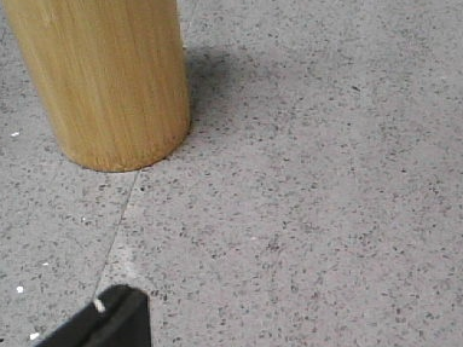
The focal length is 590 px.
Could you tell me the side and height adjustment to line the gripper up with the bamboo cylinder? No need to be exact. -> 0.10 m to the left, 0.04 m up
Robot self-check: advance 0.1 m in gripper direction; still short of the bamboo cylinder? Write 1 for yes and 0 for no. -> 1
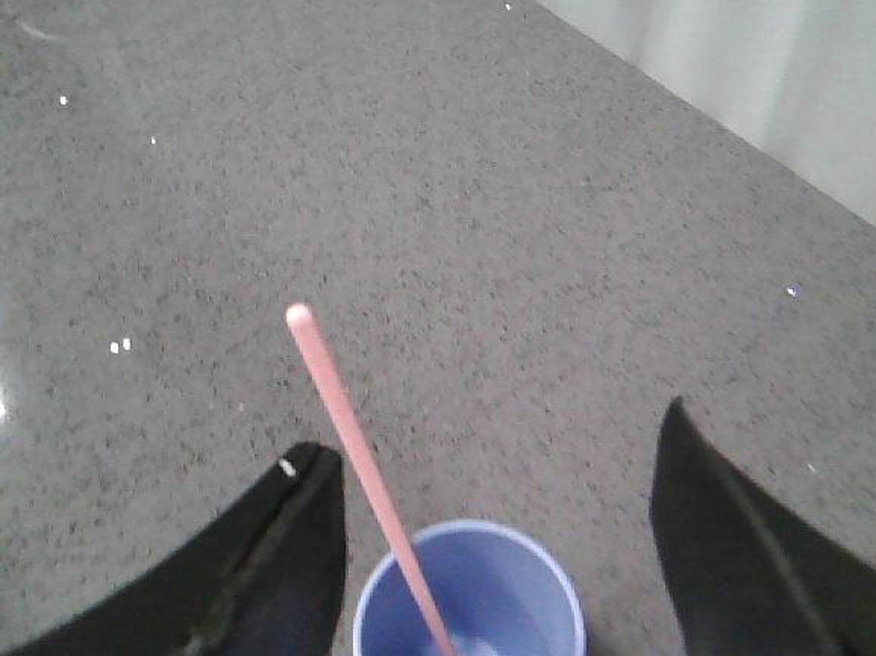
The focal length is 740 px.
Could you tell me the side and height adjustment to line the gripper up with the blue cup? No need to be exact. -> 0.01 m to the right, 0.15 m down
Robot self-check: advance 0.1 m in gripper direction; still short of the blue cup? Write 1 for yes and 0 for no. -> 1
